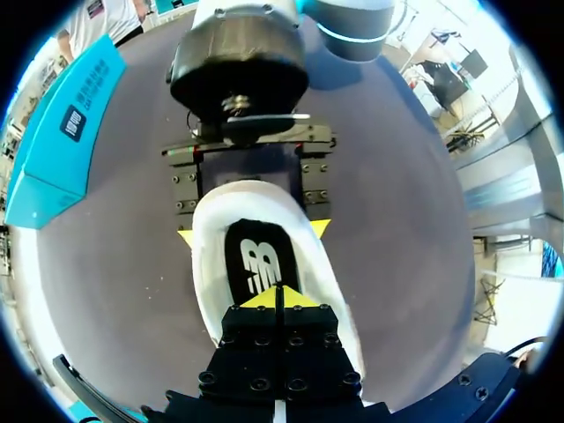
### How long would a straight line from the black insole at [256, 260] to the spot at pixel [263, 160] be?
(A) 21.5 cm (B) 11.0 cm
(B)

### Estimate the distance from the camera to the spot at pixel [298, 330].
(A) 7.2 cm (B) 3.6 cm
(A)

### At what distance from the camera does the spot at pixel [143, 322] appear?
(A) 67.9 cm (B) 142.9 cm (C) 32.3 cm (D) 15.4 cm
(D)

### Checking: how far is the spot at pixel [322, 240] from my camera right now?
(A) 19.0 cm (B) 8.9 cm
(A)

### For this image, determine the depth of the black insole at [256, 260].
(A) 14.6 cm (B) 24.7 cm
(A)

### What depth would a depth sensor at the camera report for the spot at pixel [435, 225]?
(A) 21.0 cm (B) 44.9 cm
(A)

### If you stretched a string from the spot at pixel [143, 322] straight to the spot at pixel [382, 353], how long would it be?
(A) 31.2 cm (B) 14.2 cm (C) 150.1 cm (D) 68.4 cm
(A)

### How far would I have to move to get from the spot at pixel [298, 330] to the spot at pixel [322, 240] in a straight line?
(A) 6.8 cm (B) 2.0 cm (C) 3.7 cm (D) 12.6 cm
(D)

